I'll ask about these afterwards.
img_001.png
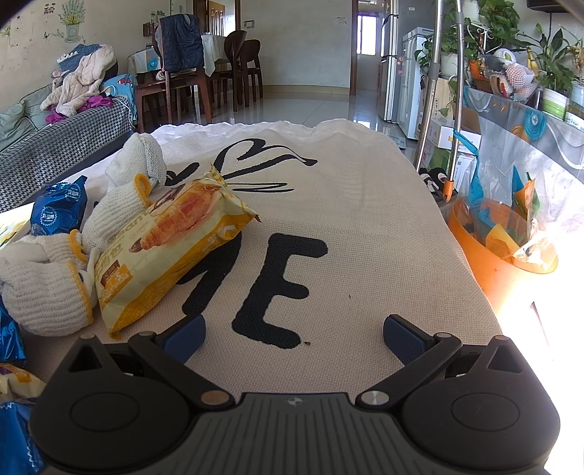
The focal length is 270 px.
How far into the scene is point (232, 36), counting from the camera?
174.0 cm
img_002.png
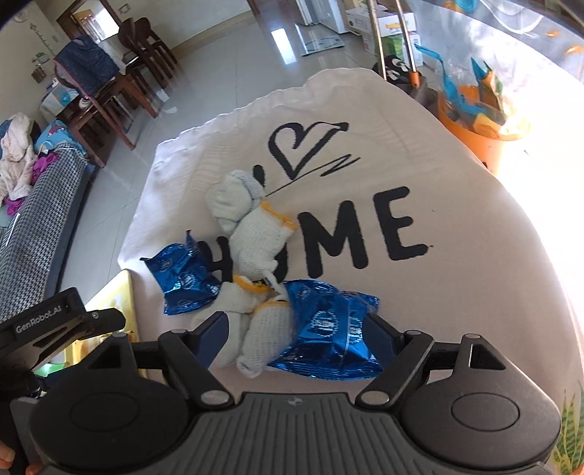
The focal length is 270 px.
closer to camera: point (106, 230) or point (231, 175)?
point (231, 175)
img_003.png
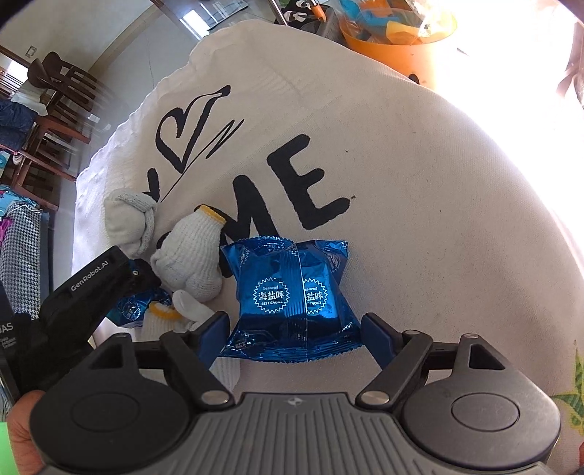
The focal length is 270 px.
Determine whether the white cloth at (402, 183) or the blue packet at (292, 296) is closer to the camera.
the blue packet
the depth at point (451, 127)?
18.3 cm
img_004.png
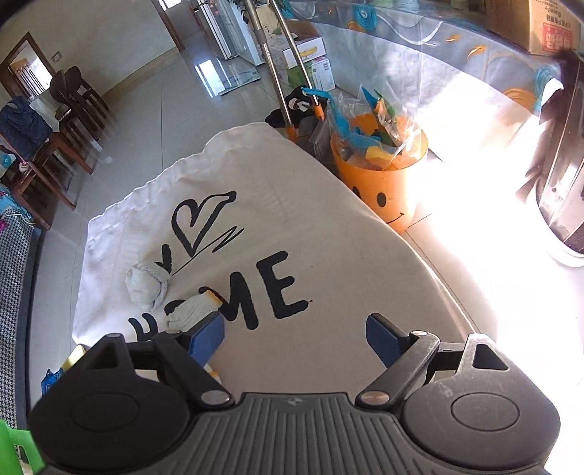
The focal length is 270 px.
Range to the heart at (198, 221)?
37.8 cm
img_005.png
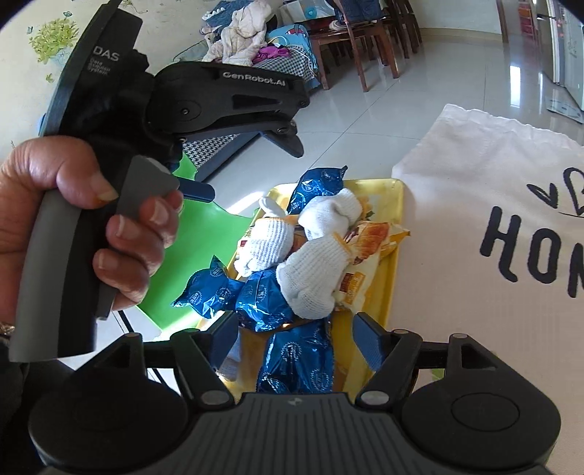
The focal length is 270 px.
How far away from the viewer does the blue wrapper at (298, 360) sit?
21.2 cm
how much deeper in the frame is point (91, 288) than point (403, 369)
2.3 cm
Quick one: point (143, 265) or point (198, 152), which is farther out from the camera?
point (198, 152)
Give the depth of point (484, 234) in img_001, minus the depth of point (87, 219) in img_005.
19.5 cm
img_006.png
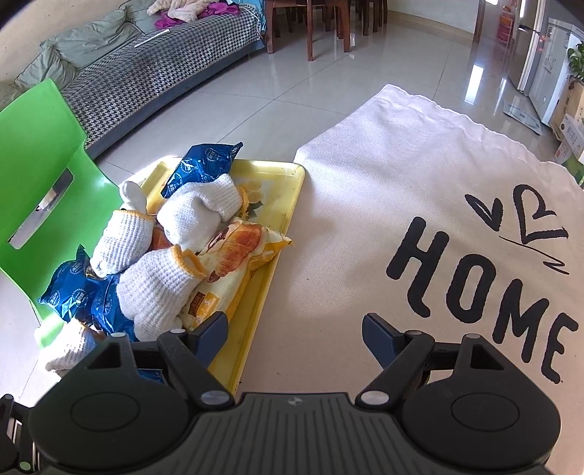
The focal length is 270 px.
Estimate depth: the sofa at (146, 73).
84.7 cm
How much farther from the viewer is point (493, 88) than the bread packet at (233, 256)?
94.6 cm
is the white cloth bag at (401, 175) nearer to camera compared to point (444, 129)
yes
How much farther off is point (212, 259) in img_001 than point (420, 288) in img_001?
3.1 cm
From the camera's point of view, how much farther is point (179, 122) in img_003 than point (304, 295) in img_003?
14.1 cm
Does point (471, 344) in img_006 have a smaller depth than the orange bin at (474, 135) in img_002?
yes
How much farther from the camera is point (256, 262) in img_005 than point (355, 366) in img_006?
7.8 cm
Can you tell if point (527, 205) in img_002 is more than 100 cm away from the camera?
no
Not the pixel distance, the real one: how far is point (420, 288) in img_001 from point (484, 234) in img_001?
20.7 cm
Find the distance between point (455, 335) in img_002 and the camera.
20.5 cm
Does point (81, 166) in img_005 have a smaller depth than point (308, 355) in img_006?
yes
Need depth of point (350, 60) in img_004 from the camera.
79.1 cm
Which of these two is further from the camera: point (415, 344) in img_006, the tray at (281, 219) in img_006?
the tray at (281, 219) in img_006
